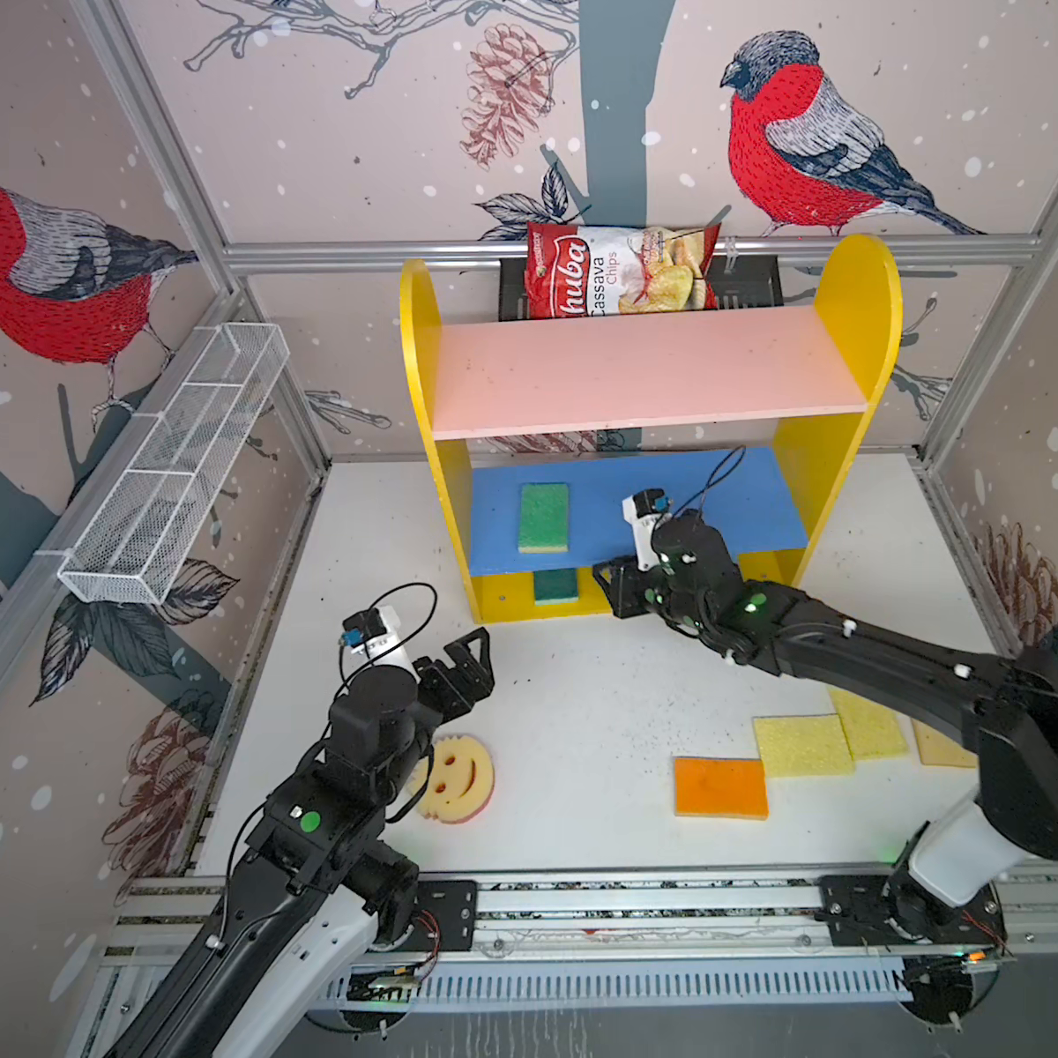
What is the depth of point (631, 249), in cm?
86.7
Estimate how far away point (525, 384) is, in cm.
74.4
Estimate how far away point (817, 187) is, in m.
0.906
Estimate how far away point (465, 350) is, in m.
0.784
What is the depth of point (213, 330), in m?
0.901
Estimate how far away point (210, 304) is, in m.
0.945
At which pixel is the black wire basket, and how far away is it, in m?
(742, 279), 0.950 m
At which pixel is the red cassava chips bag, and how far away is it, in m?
(574, 271), 0.883 m
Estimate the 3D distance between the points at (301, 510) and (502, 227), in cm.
65.0
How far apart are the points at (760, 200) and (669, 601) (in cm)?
60.8
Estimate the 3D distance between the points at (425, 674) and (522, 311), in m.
0.556
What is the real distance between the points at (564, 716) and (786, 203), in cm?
80.1
